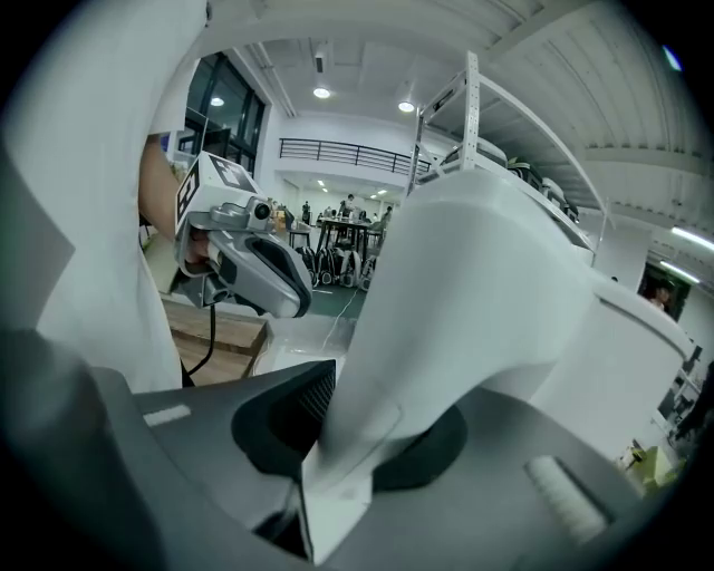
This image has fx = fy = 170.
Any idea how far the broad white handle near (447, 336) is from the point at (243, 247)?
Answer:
17 cm
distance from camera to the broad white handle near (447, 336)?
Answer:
6 cm
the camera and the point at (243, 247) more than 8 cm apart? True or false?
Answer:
true
